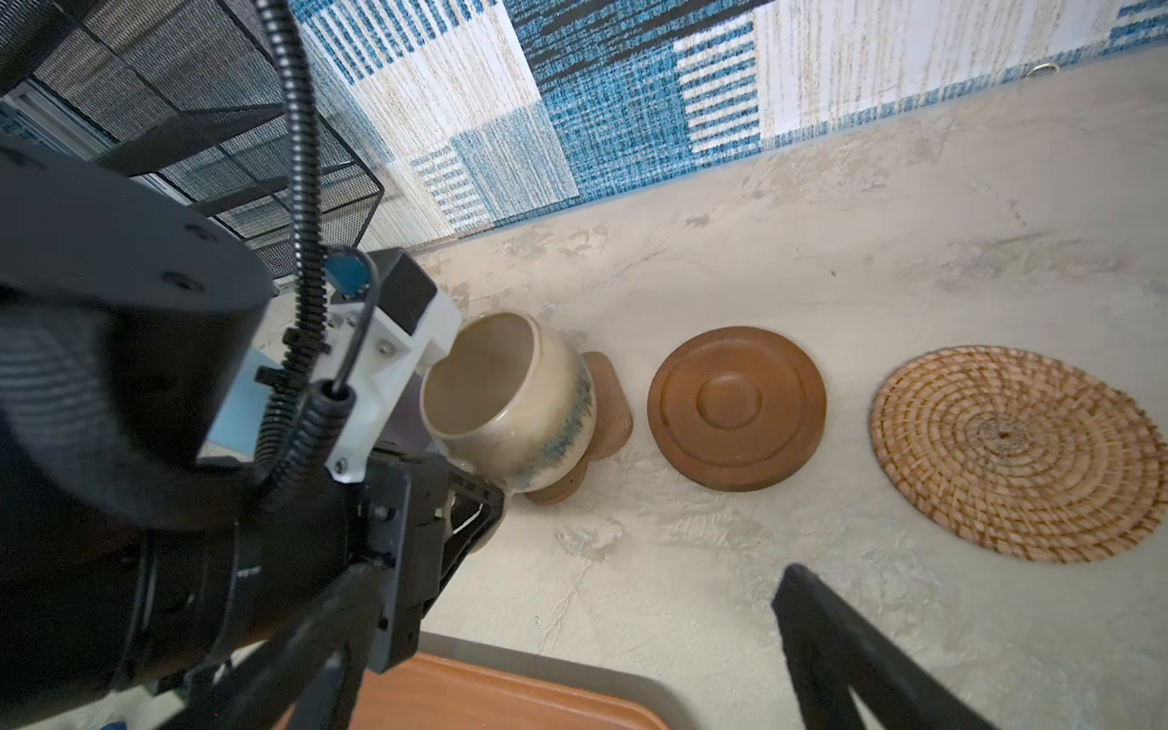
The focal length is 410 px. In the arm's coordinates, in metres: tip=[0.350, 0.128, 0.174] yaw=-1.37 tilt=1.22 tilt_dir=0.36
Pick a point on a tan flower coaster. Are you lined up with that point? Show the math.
Tan flower coaster: pixel (610, 405)
Going straight down, the gripper lands at: (697, 673)
Gap right in the image ≈ -0.032 m
Gap up in the image ≈ 0.153 m
Image right, in the arm's axes = (cos(yaw), sin(yaw)) = (cos(-1.37), sin(-1.37)) = (0.199, -0.980)
Image up, in the arm's axes = (-sin(yaw), cos(yaw)) = (0.980, 0.199)
Move = gap right * image right + gap up * image up = -0.032 * (0.199, -0.980) + 0.153 * (0.980, 0.199) = (0.144, 0.062) m
New position = tip + move = (0.350, 0.128) + (0.144, 0.062) = (0.494, 0.190) m
Distance to move = sqrt(0.144^2 + 0.062^2) = 0.157 m
Lined up (within 0.02 m)? 0.157 >= 0.02, so no
